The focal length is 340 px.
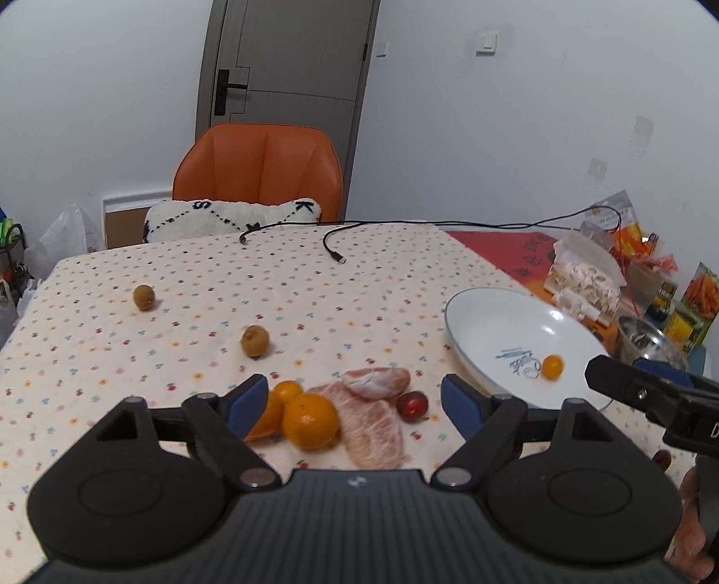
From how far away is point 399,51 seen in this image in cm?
132.3

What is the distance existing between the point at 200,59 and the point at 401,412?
171.8 cm

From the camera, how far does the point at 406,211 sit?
4.981 feet

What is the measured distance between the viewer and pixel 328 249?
0.50 m

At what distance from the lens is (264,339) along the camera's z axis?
0.933 ft

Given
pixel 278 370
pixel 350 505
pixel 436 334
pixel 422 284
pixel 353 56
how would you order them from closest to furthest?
1. pixel 350 505
2. pixel 278 370
3. pixel 436 334
4. pixel 422 284
5. pixel 353 56

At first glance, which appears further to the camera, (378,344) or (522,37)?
(522,37)

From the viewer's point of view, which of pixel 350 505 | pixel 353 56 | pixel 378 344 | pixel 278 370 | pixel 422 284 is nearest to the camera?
pixel 350 505

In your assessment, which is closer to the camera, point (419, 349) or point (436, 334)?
point (419, 349)

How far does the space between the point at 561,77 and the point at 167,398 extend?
1.21 meters

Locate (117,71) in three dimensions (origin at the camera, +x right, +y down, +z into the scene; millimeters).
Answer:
(-1107, -1057, 964)

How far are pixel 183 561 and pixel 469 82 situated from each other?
1412 mm

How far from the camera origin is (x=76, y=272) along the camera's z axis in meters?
0.35

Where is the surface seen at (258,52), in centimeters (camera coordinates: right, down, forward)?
(-48.7, -121.8, 126.2)

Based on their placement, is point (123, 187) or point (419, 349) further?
point (123, 187)

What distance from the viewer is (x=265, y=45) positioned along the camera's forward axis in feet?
4.12

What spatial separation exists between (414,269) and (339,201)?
0.45 metres

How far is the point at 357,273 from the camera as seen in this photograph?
460 mm

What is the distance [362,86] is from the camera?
161.8cm

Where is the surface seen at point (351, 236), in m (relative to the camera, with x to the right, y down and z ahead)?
(-0.010, -0.109, 0.574)

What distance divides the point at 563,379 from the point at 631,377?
0.22 metres

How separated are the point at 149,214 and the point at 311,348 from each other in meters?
0.72

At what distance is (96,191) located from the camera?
3.982ft
